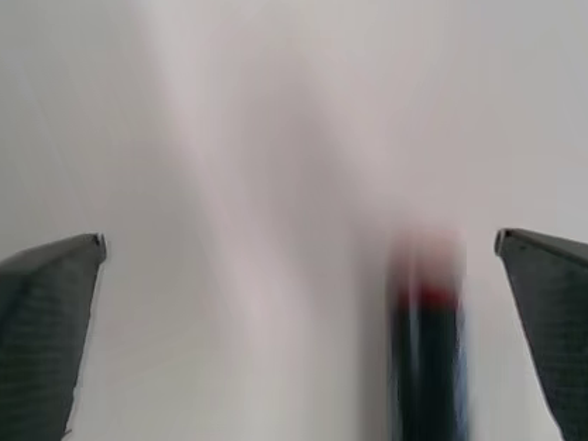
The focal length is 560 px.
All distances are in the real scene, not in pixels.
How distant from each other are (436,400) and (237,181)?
0.073 metres

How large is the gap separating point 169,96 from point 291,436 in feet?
0.303

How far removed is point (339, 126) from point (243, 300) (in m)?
0.055

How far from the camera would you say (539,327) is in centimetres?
9.0

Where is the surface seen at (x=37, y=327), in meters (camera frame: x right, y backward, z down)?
(-0.034, -0.072, 0.014)

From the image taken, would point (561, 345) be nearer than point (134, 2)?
Yes

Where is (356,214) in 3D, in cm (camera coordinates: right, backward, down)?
(1.6, -14.7, -0.2)

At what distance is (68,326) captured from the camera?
84mm

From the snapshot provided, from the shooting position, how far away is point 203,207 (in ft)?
0.468

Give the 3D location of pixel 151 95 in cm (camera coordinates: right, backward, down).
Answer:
(-3.9, -14.9, -3.4)

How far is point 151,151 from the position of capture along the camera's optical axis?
145mm

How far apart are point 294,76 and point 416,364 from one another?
8.4cm

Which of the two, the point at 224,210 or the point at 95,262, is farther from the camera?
the point at 224,210

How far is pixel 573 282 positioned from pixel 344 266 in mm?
68

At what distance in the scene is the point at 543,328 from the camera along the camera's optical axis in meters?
0.088

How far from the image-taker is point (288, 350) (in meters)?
0.134

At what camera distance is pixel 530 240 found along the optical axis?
0.093 metres

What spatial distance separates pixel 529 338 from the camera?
94mm

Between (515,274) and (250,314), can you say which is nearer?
(515,274)

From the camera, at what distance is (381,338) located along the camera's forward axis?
0.136 m

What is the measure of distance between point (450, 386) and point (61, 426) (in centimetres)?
8.8
